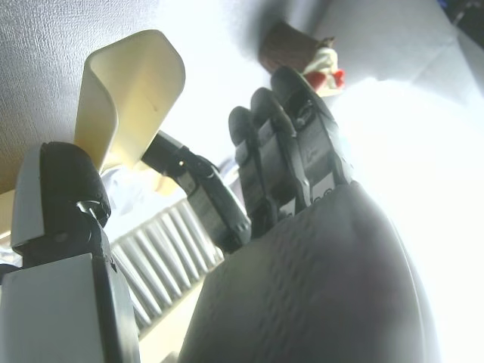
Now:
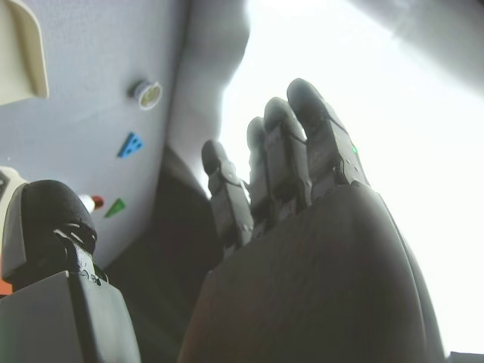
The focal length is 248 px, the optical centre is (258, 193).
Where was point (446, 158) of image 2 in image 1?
out of view
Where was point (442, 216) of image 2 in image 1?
out of view
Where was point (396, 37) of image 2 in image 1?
out of view
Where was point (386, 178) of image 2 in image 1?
[465, 271]
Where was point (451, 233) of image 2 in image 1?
out of view
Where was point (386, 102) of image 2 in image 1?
[474, 206]
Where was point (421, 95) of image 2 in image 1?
out of view
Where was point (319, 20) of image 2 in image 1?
[412, 130]
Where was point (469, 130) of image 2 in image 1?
out of view
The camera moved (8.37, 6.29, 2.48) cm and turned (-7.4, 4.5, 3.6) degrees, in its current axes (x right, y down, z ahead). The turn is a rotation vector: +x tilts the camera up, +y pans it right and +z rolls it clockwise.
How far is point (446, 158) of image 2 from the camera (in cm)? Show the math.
Same point in image 1: out of view, so can't triangulate
Depth by eye: about 27.6 cm
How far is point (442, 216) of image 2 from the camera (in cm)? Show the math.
Same point in image 1: out of view, so can't triangulate
Depth by eye: about 32.4 cm
